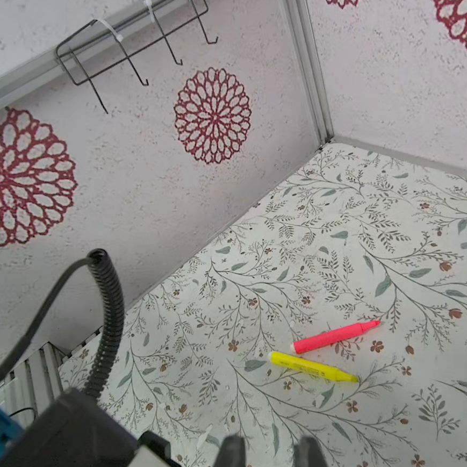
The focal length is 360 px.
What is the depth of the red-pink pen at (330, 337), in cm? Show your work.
Physical size ~ 11.8 cm
Opposite edges: (294, 349), (380, 322)
Size in pixels = sqrt((380 - 294)**2 + (349 - 322)**2) = 90 px
Depth = focal length * physical size / size in pixels = 360 * 11.8 / 90 = 47.2 cm
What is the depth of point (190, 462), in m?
0.441
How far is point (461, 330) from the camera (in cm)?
43.7
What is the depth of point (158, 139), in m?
0.669
